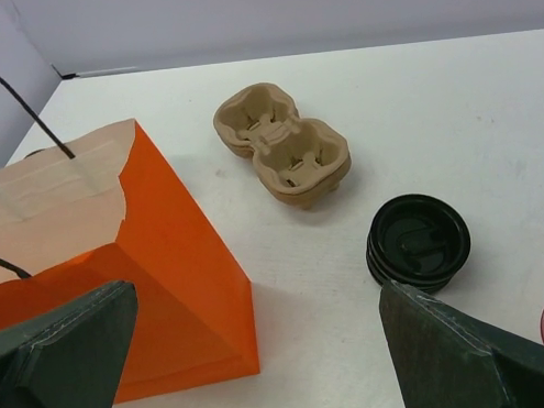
- Camera distance of point (x=131, y=385) (centimeters)? No need to be exact. Don't use digits.
- forty-three centimetres
- Which is further into the scene, point (x=469, y=61) or point (x=186, y=389)?
- point (x=469, y=61)
- Does point (x=496, y=295) fall at a range of less than 26 centimetres from the camera? Write 1 for yes and 0 for no.
- 0
- the depth at point (x=417, y=67) (centimeters)? No need to be exact. Don't use digits.
- sixty-four centimetres
- Depth of point (x=282, y=345) minus depth of point (x=53, y=296) (centimeters)? No need to be exact. Don't use digits.
- nineteen centimetres
- Now find how far point (x=131, y=385) is from point (x=53, y=296). Report lengths in centimeters. No need to be exact. Don't use digits.
- twenty-one centimetres
